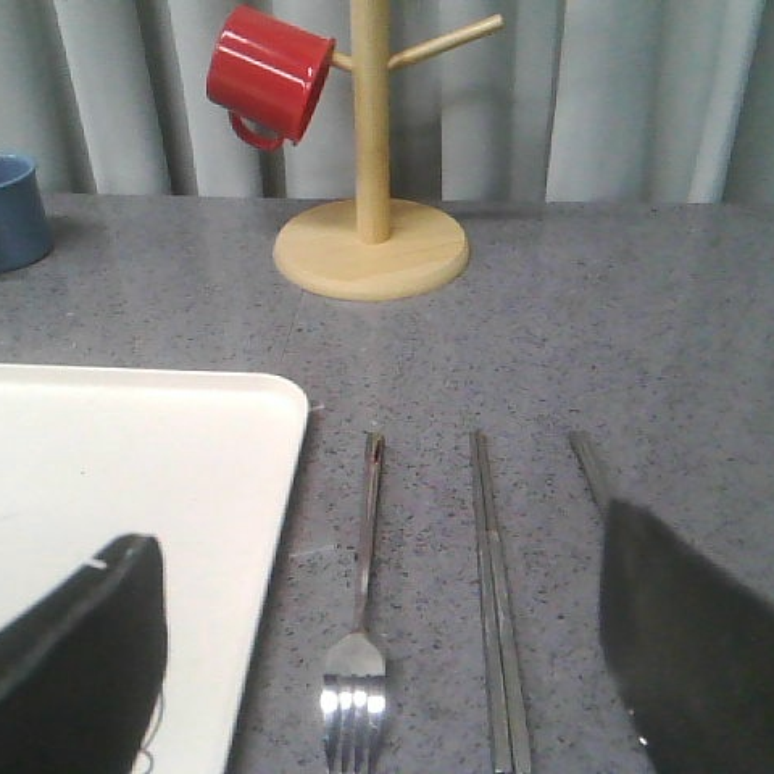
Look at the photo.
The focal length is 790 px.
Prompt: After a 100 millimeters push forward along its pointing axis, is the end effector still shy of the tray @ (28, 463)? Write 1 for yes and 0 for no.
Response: 1

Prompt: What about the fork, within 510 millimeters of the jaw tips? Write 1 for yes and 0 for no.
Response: 1

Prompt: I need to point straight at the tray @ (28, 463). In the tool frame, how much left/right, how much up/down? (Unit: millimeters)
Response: Left 186 millimeters / down 123 millimeters.

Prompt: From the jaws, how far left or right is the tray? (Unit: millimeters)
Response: Left 186 millimeters.

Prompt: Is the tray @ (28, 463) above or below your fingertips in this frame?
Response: Above.

